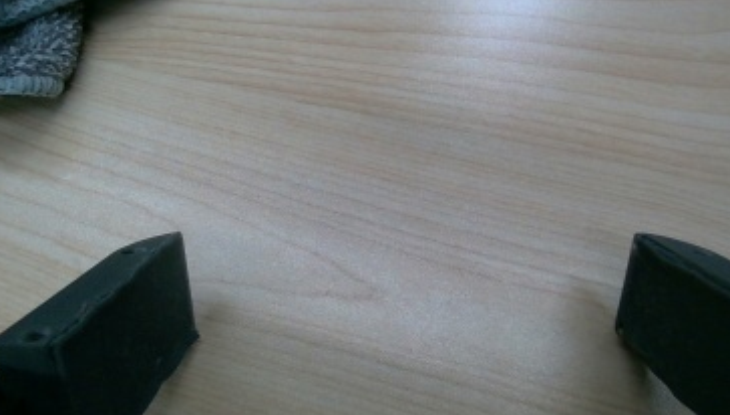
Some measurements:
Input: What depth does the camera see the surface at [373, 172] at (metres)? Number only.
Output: 0.117
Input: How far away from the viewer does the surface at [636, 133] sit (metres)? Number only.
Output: 0.122
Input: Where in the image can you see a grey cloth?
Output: [7, 35]
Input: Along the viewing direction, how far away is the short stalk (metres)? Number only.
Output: Not in the image.
